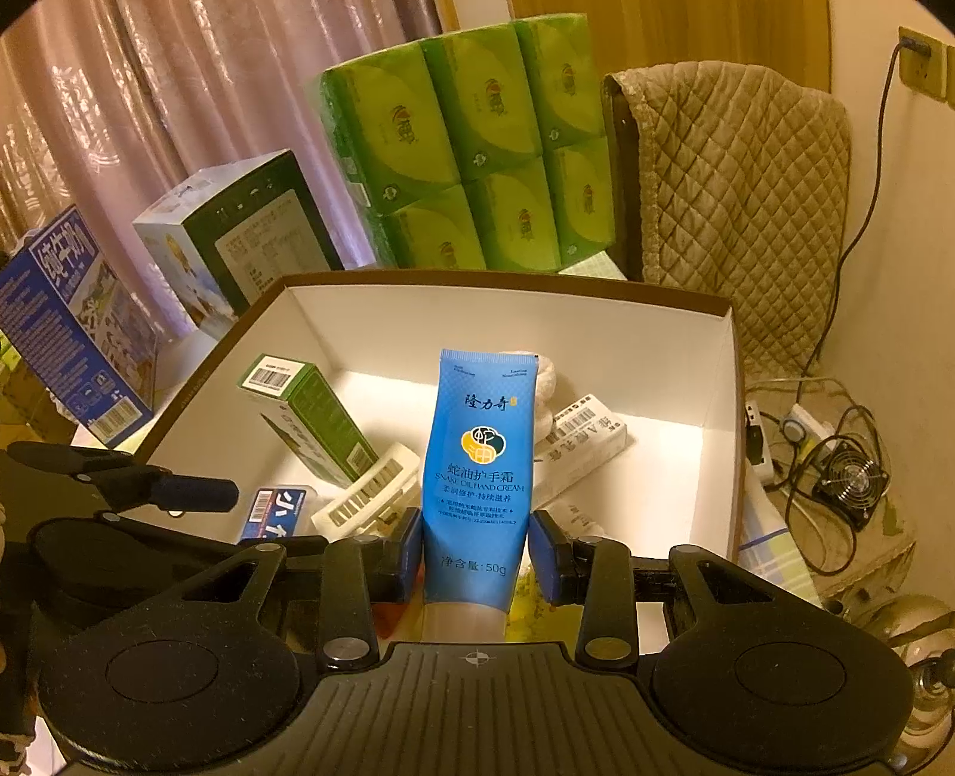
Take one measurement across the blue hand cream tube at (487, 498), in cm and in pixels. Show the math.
Actual size ~ 3.6 cm
Edge pixels: (422, 494), (531, 501)
Size in pixels = sqrt((531 - 422)**2 + (501 - 494)**2) = 109 px
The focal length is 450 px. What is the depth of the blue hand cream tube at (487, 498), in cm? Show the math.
Distance from the camera = focal length * actual size / size in pixels = 450 * 3.6 / 109 = 14.9 cm
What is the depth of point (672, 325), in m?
0.238
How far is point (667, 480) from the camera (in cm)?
27.8
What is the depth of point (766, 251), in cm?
52.4
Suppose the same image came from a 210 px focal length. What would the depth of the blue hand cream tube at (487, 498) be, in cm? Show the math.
Distance from the camera = focal length * actual size / size in pixels = 210 * 3.6 / 109 = 6.9 cm
